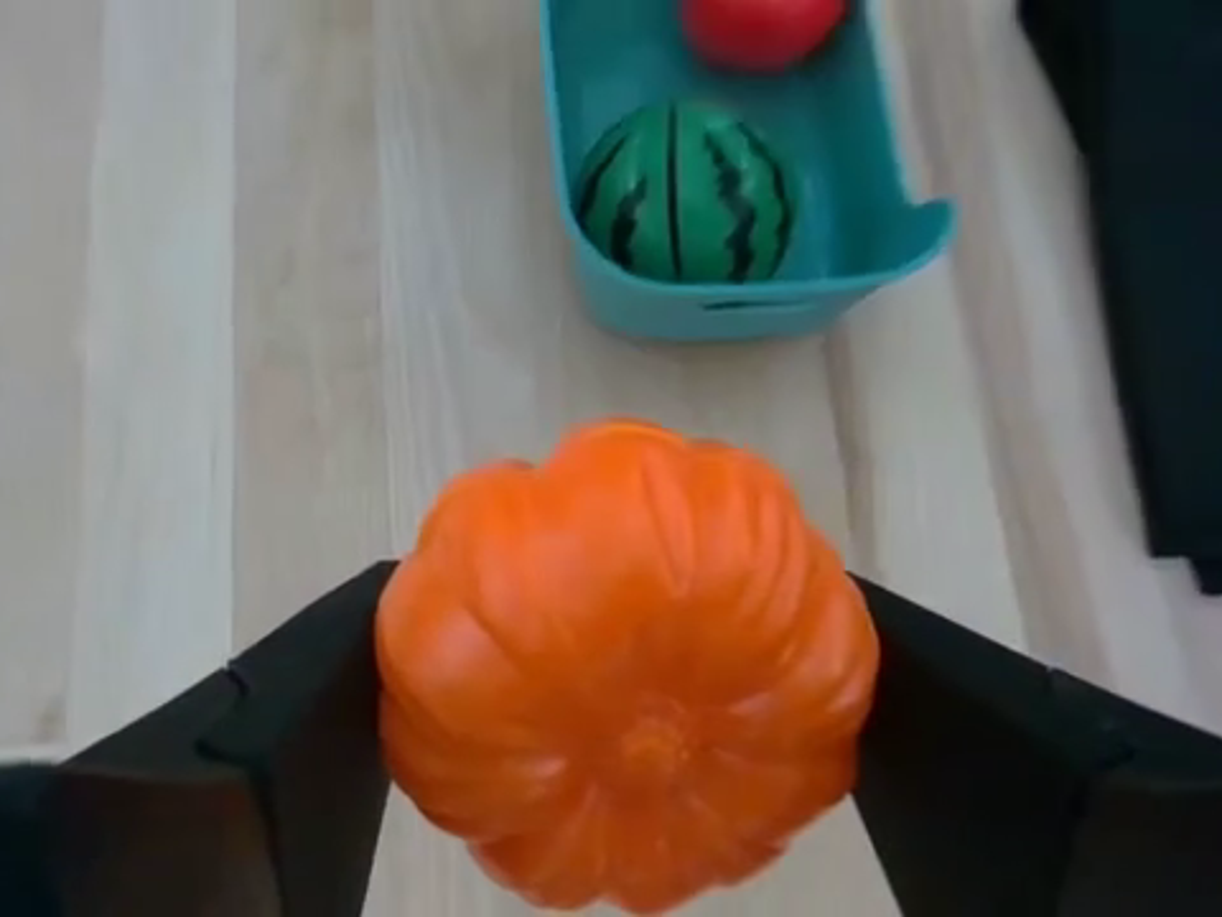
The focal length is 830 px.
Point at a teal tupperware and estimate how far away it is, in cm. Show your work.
Location: (622, 64)
Opposite edges: (556, 170), (899, 170)
Size in pixels = 899 - 556 = 343 px
True size ≈ 10.6 cm
Distance from the camera = focal length × true size / size in pixels = 830 × 10.6 / 343 = 25.7 cm
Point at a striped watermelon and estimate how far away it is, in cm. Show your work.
Location: (683, 199)
Opposite edges: (576, 193), (793, 193)
Size in pixels = 793 - 576 = 217 px
True size ≈ 5.7 cm
Distance from the camera = focal length × true size / size in pixels = 830 × 5.7 / 217 = 21.8 cm
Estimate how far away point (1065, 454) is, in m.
0.258
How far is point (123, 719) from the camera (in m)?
0.232
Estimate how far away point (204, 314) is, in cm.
26.2
